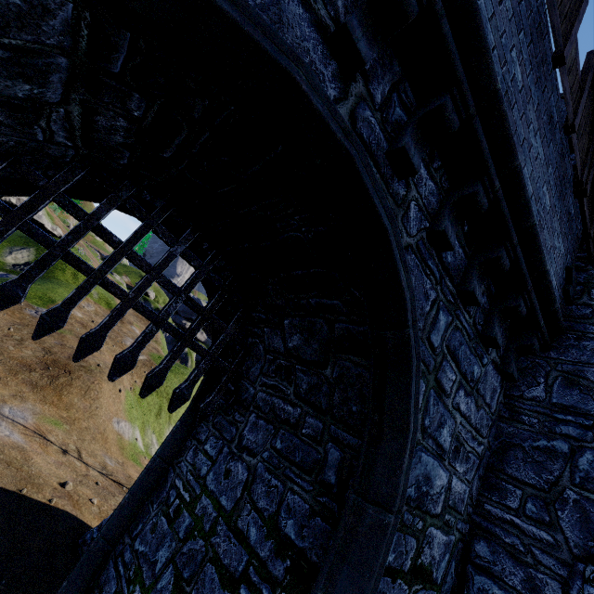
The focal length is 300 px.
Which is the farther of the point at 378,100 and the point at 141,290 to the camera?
the point at 141,290

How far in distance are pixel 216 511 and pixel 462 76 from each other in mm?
5757

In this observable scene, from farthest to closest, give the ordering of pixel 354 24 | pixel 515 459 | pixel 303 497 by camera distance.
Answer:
pixel 515 459 → pixel 303 497 → pixel 354 24

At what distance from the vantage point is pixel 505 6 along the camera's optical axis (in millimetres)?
3174

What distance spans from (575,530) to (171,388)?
27.7m

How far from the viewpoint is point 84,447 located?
1313 centimetres

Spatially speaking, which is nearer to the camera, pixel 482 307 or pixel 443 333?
pixel 443 333

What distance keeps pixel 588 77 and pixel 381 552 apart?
23.0 ft

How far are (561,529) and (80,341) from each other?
21.4 ft

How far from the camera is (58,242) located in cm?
363

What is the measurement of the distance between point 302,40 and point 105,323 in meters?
3.85

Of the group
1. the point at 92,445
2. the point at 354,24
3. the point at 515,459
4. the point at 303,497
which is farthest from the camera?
the point at 92,445

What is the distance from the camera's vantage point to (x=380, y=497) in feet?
8.79

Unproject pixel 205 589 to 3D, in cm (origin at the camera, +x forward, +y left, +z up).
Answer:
(342, 105, -337)

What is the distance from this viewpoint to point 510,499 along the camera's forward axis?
13.8ft

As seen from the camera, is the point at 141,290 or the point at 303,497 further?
the point at 141,290

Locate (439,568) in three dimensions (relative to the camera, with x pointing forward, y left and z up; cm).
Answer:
(375, -180, -343)

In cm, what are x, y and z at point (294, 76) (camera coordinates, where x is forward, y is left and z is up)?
(181, 1, 135)

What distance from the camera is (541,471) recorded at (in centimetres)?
418

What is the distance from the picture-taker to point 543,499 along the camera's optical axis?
13.1 ft

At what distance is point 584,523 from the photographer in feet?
12.0

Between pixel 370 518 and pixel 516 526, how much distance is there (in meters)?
2.89

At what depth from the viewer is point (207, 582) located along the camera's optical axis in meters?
3.46
